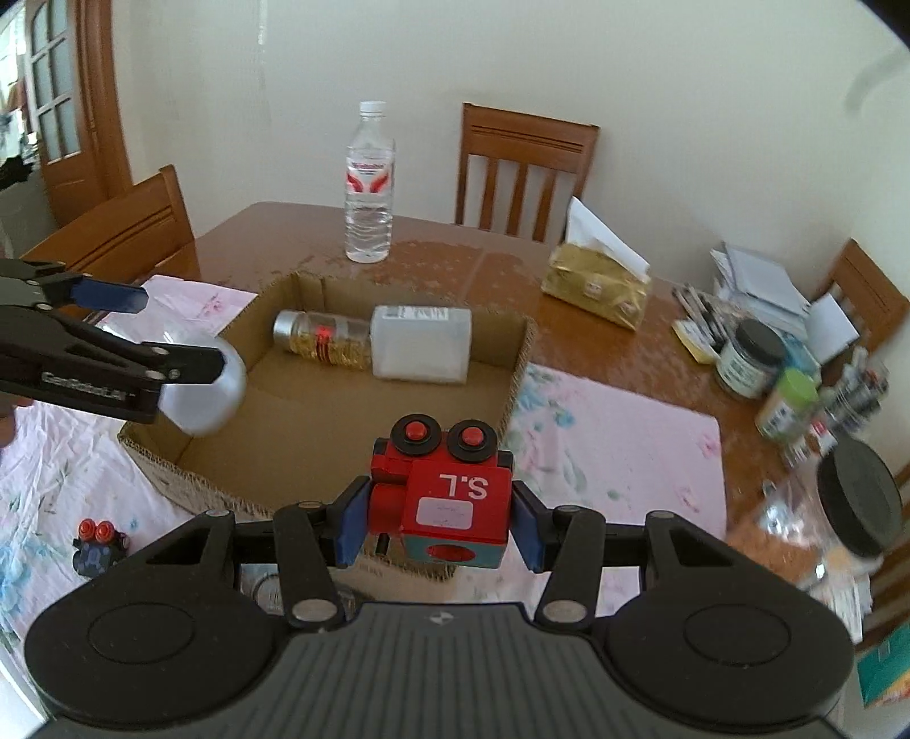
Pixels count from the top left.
Tell me if the white container at column 425, row 345 is up or down from the white bottle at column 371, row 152 in this photo.
Answer:
down
what move in the camera's directions, left/right, up/down and forward/back, gets the white container at column 425, row 345 to where the cardboard box at column 301, row 435 is? No need to be exact.
Answer:
left by 10cm, down by 7cm and back by 2cm
From this view, does the white container at column 425, row 345 appear narrower than 19cm?
Answer:
yes
